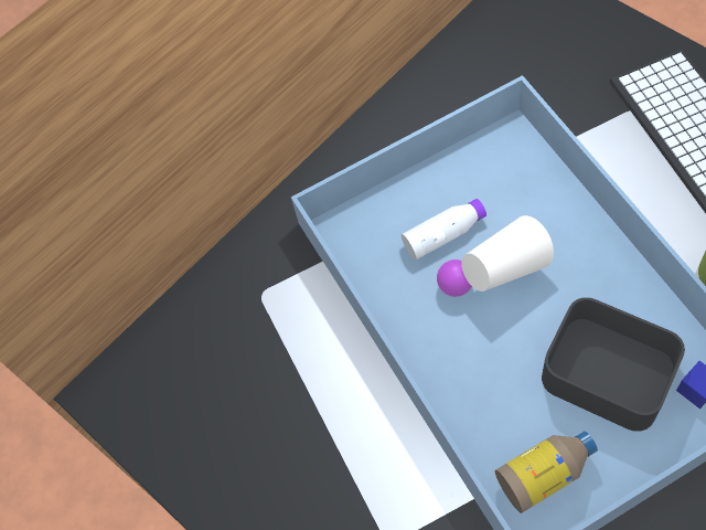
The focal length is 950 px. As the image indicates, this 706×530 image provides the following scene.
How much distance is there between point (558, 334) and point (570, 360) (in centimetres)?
6.5

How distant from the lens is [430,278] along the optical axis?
1.370 metres

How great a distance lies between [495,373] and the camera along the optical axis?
129.1cm

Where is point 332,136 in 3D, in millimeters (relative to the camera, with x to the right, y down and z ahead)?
(-32, -204, 1512)

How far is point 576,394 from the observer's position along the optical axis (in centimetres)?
122.6

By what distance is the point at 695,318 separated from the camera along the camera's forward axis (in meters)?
1.298

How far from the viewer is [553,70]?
1.529m

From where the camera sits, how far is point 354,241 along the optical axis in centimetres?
141.3

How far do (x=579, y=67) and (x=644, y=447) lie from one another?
632 millimetres

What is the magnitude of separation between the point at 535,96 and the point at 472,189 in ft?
0.545

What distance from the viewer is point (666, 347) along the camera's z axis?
1.259m

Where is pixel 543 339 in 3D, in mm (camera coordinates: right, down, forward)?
(263, 103, 1307)

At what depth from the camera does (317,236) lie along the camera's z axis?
52.73 inches

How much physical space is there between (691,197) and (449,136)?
0.369 metres

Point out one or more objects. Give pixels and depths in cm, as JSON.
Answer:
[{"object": "ball", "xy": [452, 278], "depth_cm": 131.1}, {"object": "bottle", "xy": [442, 229], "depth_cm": 136.0}, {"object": "cup", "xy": [509, 254], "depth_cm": 127.7}]
